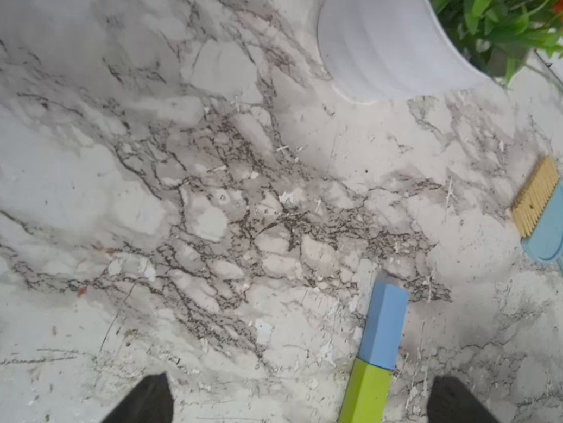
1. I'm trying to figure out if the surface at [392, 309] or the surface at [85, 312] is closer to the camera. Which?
the surface at [85, 312]
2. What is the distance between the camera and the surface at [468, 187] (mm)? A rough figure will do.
378 mm
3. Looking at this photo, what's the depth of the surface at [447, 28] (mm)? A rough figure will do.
193 mm
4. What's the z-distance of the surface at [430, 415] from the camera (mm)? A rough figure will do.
94 mm
